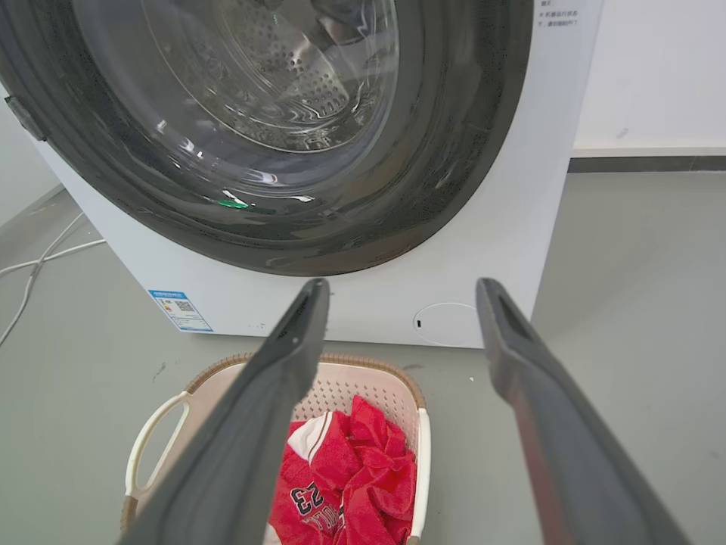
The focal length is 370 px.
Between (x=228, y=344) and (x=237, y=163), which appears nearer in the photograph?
(x=237, y=163)

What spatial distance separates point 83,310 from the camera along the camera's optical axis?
0.894 metres

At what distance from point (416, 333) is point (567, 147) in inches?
14.04

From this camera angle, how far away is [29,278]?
3.381ft

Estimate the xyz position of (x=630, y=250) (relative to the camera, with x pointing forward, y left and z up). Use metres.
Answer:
(0.734, -0.560, 0.047)

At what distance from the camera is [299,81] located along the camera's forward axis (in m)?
0.407

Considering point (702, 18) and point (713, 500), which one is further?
point (702, 18)

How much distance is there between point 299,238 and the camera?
17.59 inches

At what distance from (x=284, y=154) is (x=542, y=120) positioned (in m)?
0.286

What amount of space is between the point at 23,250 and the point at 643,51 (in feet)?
5.592

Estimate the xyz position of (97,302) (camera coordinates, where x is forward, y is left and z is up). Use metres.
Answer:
(0.905, 0.613, -0.068)

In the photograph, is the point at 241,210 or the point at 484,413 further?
the point at 484,413

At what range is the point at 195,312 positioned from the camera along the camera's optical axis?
0.683 metres

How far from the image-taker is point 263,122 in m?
0.447

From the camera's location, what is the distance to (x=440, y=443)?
53.0 centimetres

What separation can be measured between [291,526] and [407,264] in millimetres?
332

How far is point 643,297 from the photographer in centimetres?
64.5

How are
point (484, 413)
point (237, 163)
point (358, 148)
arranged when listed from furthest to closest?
point (484, 413) > point (237, 163) > point (358, 148)

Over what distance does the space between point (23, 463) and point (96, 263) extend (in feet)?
1.775

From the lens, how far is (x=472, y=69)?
27.3 centimetres

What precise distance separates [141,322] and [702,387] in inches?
40.69

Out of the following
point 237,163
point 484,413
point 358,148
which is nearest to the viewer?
point 358,148

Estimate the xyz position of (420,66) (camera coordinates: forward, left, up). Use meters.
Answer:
(0.294, -0.046, 0.166)
